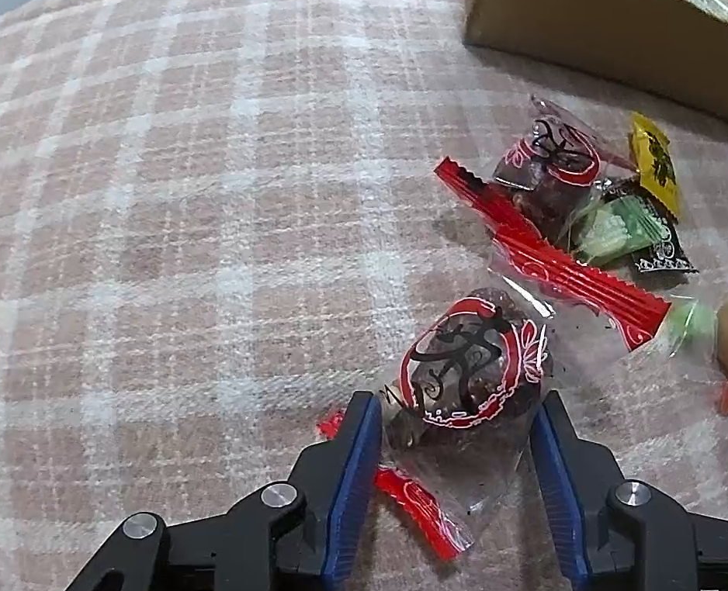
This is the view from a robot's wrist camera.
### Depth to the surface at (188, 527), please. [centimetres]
8.0 cm or so.

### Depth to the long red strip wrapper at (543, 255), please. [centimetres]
12.8 cm or so.

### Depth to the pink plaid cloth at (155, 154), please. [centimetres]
17.0 cm or so.

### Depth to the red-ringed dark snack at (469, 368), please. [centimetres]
11.3 cm or so.

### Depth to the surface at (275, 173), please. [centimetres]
16.8 cm or so.

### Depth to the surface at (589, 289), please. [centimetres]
11.3 cm or so.

